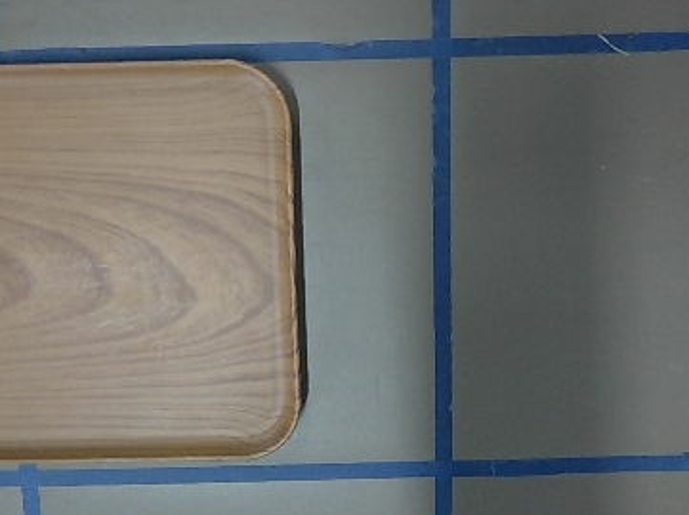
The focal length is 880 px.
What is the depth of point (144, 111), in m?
0.48
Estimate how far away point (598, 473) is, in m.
0.52
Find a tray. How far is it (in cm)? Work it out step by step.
Location: (18, 256)
Endpoints: (16, 67), (24, 460)
Size in the image = √((24 - 16)² + (460 - 67)²) = 393 px
True size ≈ 22.5 cm
Distance = focal length × true size / size in the image = 880 × 22.5 / 393 = 50.4 cm
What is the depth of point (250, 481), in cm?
51.6
